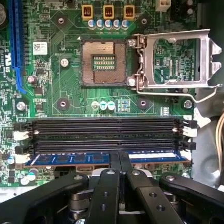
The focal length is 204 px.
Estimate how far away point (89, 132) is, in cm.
18.7
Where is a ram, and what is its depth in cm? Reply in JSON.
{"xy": [68, 158], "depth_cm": 17.9}
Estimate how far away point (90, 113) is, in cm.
19.0
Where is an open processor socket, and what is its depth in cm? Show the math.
Position in the image: (104, 62)
Opposite edges: (103, 40), (103, 86)
Apparent span = 86 - 40 = 46 px
True span ≈ 4.1 cm
Distance from the camera = focal length × true span / apparent span = 204 × 4.1 / 46 = 18.2 cm
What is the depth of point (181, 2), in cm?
18.2
